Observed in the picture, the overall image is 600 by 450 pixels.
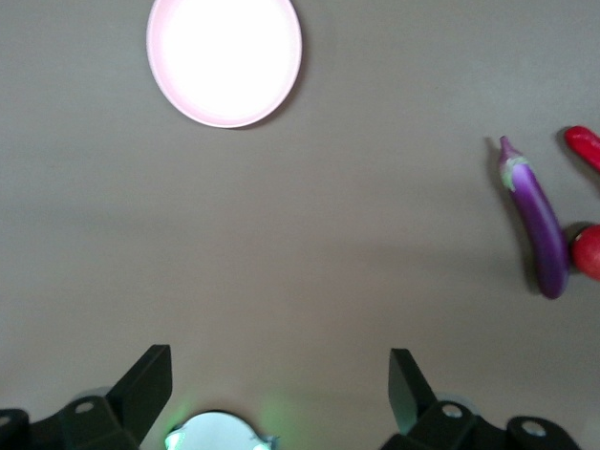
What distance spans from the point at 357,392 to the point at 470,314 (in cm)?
22.9

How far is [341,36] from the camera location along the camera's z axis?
0.48m

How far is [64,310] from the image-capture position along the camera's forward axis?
63.1 cm

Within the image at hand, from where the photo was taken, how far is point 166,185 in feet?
1.82

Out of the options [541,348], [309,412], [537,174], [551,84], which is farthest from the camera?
[309,412]

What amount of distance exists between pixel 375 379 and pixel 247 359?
0.714 ft

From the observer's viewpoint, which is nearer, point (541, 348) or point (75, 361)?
point (541, 348)

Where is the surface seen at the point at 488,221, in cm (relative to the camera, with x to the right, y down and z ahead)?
(27.3, -0.6, 53.1)

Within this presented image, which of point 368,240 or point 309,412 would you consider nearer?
point 368,240

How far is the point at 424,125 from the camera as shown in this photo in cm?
50.2

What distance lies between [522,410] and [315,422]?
1.152 feet

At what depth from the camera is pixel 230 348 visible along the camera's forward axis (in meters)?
0.62

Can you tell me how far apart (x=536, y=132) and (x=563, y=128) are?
0.03 metres

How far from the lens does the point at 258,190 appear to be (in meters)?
0.55

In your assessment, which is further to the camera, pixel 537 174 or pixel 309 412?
pixel 309 412

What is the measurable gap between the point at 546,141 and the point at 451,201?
144 millimetres

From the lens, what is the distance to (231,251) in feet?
1.89

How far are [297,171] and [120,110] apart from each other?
0.27m

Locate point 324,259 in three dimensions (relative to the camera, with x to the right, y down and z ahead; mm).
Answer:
(37, 53, 566)

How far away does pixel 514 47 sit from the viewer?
467 millimetres

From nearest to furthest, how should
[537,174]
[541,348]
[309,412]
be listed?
[537,174], [541,348], [309,412]

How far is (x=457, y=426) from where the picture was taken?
96mm

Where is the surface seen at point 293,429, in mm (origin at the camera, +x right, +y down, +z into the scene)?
(-11, 370, 661)
